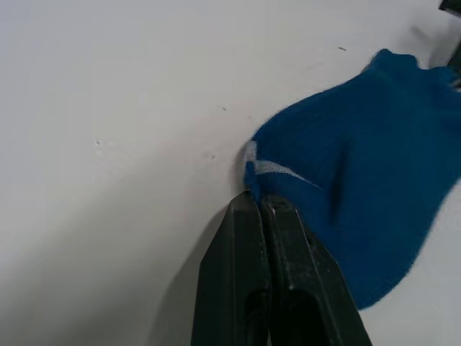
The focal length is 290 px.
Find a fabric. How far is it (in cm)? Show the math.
Position in the image: (364, 154)
Opposite edges: (315, 94), (433, 218)
Apparent size = sqrt((433 - 315)**2 + (218 - 94)**2) = 171 px
Physical size ~ 7.2 cm
Distance = focal length * physical size / apparent size = 290 * 7.2 / 171 = 12.2 cm
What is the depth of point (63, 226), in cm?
8.3
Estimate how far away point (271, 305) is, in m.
0.061
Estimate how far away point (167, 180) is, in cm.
9.8
